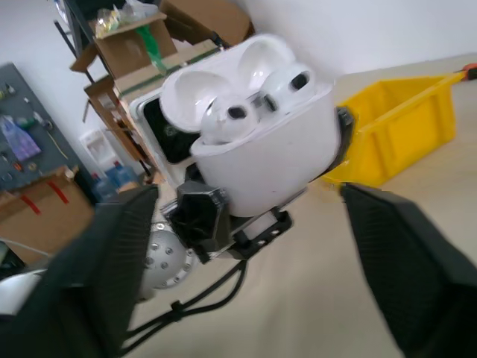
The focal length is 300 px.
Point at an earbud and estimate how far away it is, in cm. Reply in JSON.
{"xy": [231, 118], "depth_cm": 10.0}
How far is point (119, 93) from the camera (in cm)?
100.0
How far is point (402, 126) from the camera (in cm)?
33.7
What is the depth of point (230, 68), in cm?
11.4
